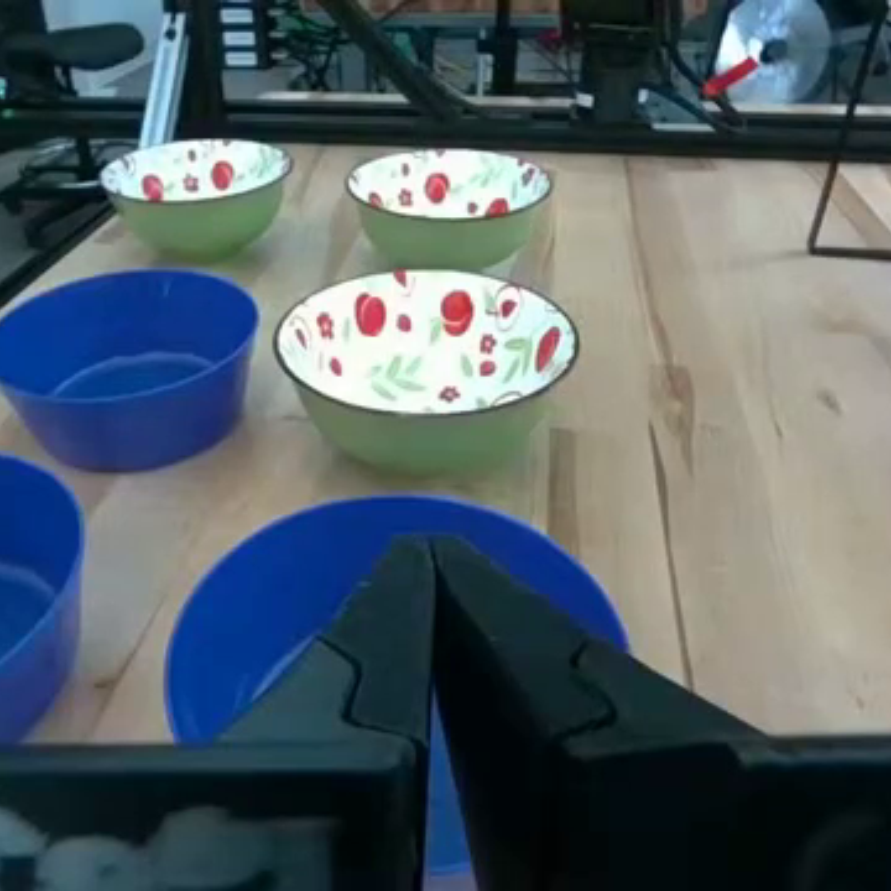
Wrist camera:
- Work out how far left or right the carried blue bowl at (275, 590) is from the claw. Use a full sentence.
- Measured left/right from the fingertips, the carried blue bowl at (275, 590) sits 3.8 centimetres to the left.
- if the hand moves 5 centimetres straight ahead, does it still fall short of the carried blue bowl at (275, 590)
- yes
